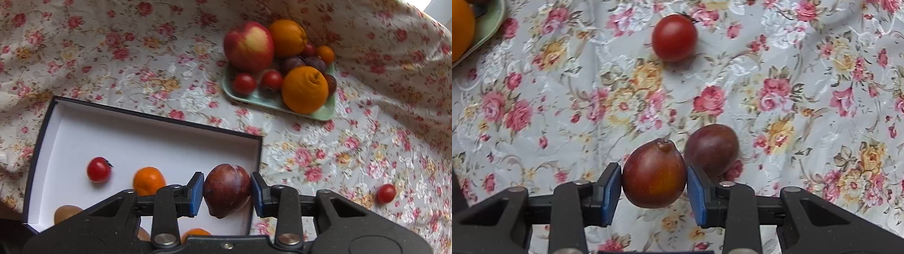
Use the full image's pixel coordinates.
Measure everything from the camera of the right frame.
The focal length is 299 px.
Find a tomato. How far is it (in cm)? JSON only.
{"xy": [674, 37], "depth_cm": 20.3}
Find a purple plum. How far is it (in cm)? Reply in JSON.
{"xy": [712, 149], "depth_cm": 18.2}
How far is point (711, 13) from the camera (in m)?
0.230
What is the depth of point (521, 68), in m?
0.238
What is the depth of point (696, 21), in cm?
23.0
